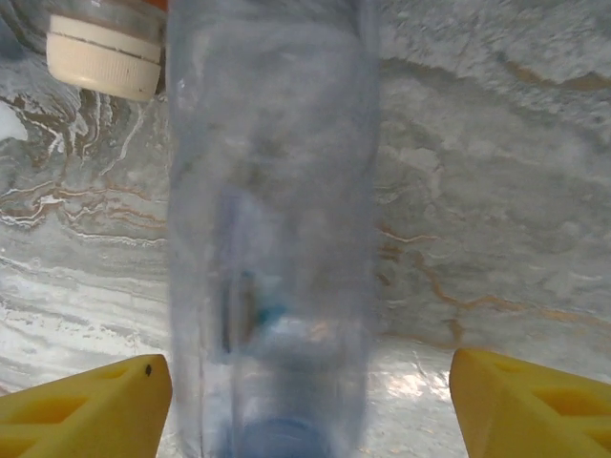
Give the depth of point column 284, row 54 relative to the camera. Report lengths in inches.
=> 5.0 inches
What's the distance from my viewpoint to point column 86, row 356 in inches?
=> 6.0 inches
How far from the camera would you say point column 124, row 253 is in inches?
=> 5.7 inches
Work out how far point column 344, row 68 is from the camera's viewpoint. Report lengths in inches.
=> 4.9 inches
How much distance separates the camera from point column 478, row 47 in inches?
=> 4.6 inches
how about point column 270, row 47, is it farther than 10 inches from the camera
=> No
